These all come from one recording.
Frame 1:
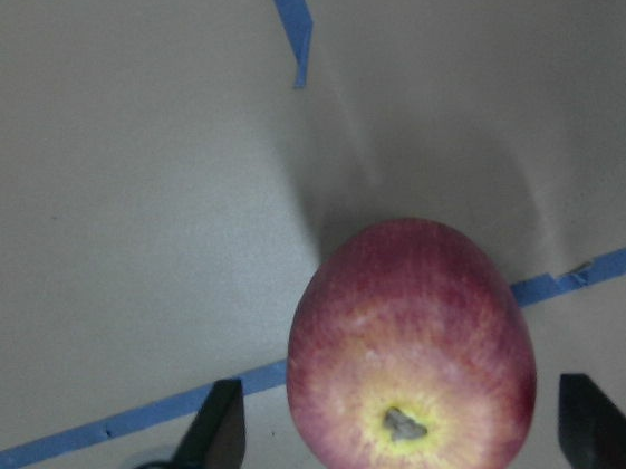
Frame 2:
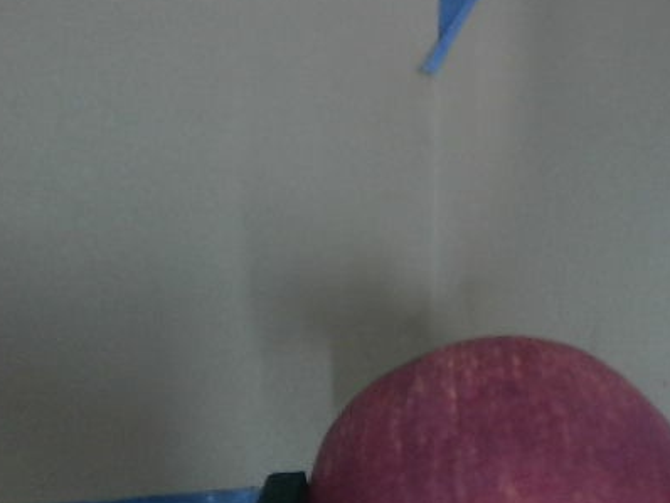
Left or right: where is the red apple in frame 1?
Right
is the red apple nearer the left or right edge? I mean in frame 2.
Right
